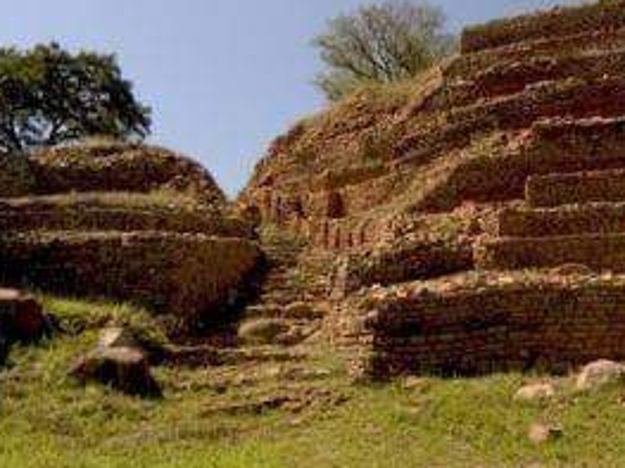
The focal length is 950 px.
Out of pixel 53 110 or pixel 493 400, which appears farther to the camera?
pixel 53 110

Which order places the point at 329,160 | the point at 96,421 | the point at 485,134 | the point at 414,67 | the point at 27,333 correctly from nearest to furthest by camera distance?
the point at 96,421 → the point at 27,333 → the point at 485,134 → the point at 329,160 → the point at 414,67

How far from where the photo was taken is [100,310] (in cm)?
1161

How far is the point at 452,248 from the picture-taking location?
1175 cm

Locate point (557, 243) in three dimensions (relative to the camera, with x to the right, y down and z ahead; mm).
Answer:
(2894, 108, 11242)

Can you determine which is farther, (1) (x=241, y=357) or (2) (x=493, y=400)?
(1) (x=241, y=357)

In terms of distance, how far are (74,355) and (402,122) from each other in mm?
10471

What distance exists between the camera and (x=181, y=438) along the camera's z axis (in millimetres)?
8512

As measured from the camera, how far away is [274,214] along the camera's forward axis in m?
20.5

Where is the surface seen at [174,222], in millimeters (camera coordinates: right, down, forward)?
(-2098, -189, 14592)

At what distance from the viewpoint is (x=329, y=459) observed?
7789mm

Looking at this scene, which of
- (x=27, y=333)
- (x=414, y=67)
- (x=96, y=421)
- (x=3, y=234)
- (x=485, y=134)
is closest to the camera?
(x=96, y=421)

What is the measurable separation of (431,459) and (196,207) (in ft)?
27.9

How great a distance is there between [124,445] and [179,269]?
4938mm

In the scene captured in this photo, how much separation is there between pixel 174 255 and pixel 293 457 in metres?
5.70

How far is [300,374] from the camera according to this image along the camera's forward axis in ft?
33.2

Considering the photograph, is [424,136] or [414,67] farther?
[414,67]

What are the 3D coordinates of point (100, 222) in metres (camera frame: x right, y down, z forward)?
(-3.16, -0.19, 14.34)

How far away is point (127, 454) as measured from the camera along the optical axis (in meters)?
8.02

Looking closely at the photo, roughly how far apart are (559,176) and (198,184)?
7314mm

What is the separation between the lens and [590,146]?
1433 cm

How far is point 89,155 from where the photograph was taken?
18.4 metres

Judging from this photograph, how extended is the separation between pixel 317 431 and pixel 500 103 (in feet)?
32.2
